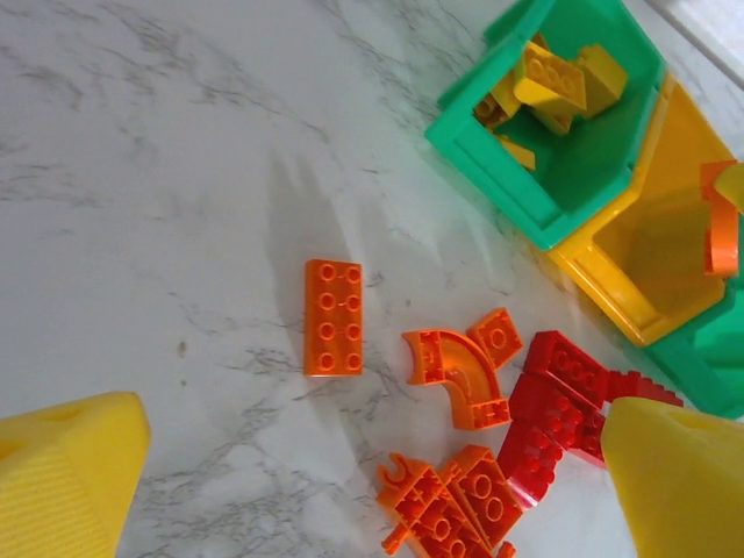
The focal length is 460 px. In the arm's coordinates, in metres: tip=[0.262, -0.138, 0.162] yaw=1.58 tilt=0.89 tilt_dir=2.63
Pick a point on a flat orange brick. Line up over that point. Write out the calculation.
Flat orange brick: at (334, 317)
Going straight down, the gripper lands at: (215, 394)
Gap right in the picture: about 0.058 m
Gap up in the picture: about 0.041 m
Picture right, in the arm's axes = (cos(yaw), sin(yaw)) = (cos(1.58), sin(1.58)) = (-0.009, 1.000)
Picture up, in the arm's axes = (-sin(yaw), cos(yaw)) = (-1.000, -0.009)
Move = gap right * picture right + gap up * picture up = 0.058 * (-0.009, 1.000) + 0.041 * (-1.000, -0.009) = (-0.042, 0.058) m
Target = tip + move = (0.262, -0.138) + (-0.042, 0.058) = (0.220, -0.080) m
Length of the move = sqrt((-0.042)^2 + 0.058^2) = 0.072 m
Lined up already (within 0.02 m)? 0.072 >= 0.02, so no
